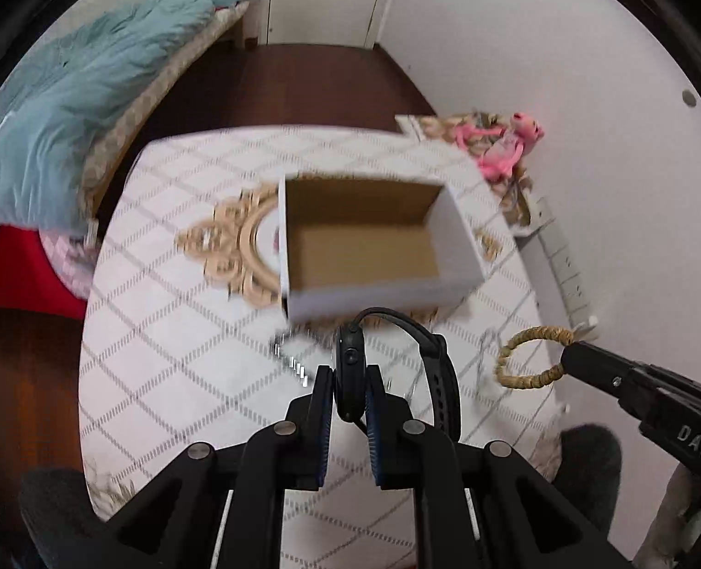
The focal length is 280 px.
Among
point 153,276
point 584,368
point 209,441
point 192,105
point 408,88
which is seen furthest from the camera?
point 408,88

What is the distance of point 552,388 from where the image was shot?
28.4 centimetres

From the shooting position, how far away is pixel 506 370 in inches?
11.20

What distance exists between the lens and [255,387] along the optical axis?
0.232 metres

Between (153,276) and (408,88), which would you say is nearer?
(153,276)

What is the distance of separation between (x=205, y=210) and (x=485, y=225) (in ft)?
1.247

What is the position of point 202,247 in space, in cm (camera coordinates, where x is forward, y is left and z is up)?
(28.0, 16.3, 4.3)

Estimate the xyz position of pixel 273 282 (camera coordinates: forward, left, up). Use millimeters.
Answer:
(278, 78, 2)

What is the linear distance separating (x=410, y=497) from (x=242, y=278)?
0.277 meters

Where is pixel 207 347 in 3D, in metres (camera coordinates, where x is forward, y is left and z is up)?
(0.237, 0.135, -0.058)

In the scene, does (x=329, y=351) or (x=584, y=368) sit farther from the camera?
(x=329, y=351)

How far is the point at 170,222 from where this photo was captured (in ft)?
0.934

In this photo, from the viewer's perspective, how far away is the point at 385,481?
0.063m

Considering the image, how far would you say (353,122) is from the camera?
1.178 m

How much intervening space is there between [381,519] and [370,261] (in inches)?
10.56

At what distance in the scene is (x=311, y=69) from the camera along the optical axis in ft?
4.607

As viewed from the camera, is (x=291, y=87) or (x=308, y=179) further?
(x=291, y=87)

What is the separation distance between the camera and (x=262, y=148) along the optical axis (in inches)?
14.18

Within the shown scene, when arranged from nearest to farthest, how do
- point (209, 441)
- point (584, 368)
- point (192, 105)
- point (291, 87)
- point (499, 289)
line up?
point (584, 368), point (209, 441), point (499, 289), point (192, 105), point (291, 87)

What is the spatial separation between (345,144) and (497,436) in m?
0.438

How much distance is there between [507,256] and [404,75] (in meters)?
1.719

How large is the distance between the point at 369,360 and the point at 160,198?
1.080ft

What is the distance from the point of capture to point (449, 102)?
1091 millimetres
